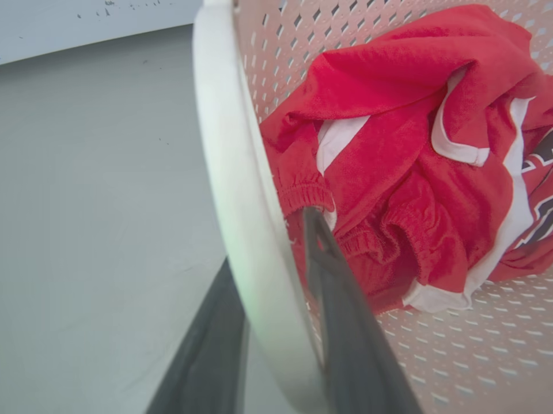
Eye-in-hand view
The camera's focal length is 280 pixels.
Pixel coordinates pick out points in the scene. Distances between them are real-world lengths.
Input: Measure the spot at (44, 161) to the spot at (49, 284), straight line.
Output: 4.9 in
Input: Measure the spot at (459, 258) to the spot at (97, 31), straight line.
Output: 14.8 in
Input: Measure the spot at (37, 365) to the spot at (65, 62), straight line.
Output: 12.2 in
Input: For this image, determine the depth of the spot at (44, 161).
Output: 11.6 in
